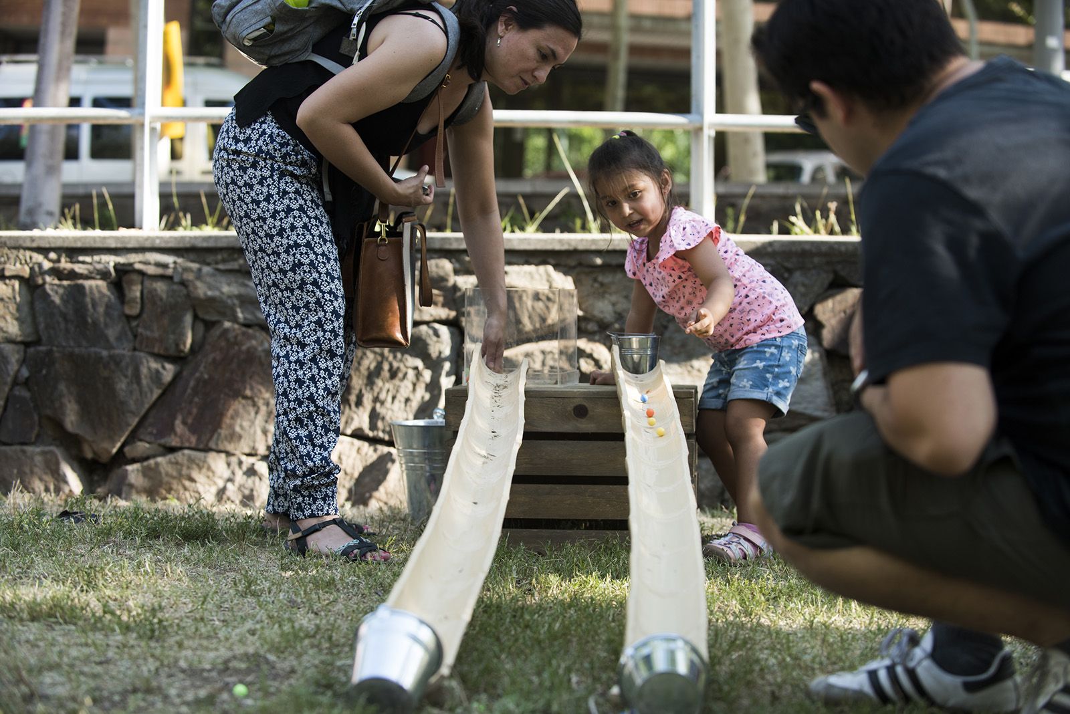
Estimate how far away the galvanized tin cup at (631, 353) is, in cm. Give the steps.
Opposite edges: (612, 343), (658, 343)
True size ~ 15.2 cm
Size in pixels = 658 - 612 = 46 px
Focal length ~ 1080 px
Distance from the camera = focal length * true size / size in pixels = 1080 * 15.2 / 46 = 356.9 cm
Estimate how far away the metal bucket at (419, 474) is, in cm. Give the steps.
Opposite edges: (416, 419), (423, 519)
True size ~ 34.1 cm
Size in pixels = sqrt((423 - 416)**2 + (519 - 419)**2) = 100 px
Distance from the camera = focal length * true size / size in pixels = 1080 * 34.1 / 100 = 368.3 cm
